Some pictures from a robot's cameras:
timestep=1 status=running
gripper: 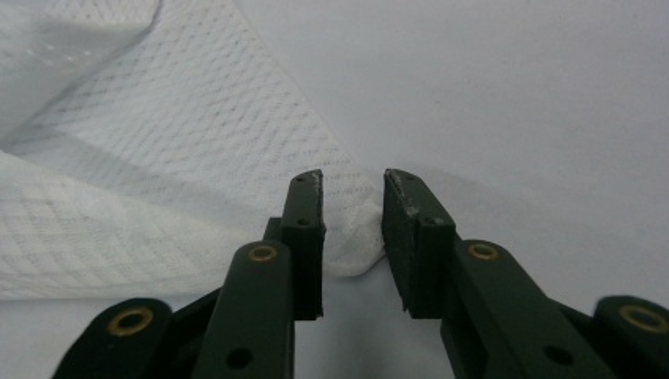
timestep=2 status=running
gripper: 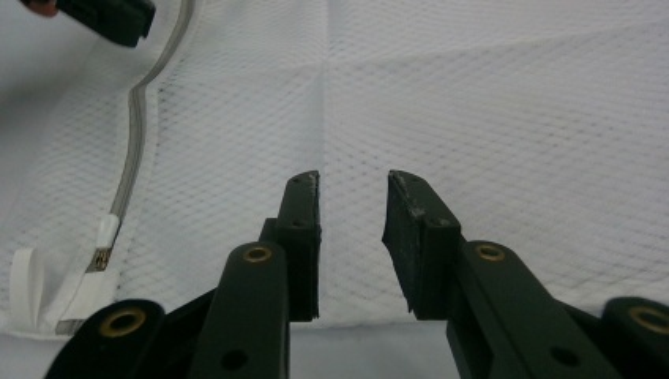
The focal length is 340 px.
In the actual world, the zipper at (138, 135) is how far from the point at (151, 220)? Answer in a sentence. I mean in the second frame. The segment joining the zipper at (138, 135) and the point at (151, 220) has a length of 0.070 m.
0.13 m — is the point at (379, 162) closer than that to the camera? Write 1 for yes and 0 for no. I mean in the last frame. 0
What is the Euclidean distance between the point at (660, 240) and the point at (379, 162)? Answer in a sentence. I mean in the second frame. Going straight from the point at (660, 240) to the point at (379, 162) covers 0.123 m.
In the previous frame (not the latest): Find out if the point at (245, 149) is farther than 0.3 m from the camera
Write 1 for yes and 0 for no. 0
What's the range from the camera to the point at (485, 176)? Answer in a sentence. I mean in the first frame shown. The estimated depth of the point at (485, 176) from the camera is 0.111 m.
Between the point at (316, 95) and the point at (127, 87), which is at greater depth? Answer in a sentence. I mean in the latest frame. Depth comparison of the point at (316, 95) and the point at (127, 87): the farther is the point at (127, 87).
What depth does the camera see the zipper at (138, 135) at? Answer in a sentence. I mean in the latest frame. Along the camera's viewing axis, the zipper at (138, 135) is 0.228 m out.
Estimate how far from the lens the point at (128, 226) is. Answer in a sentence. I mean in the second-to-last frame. From the lens, the point at (128, 226) is about 0.130 m away.
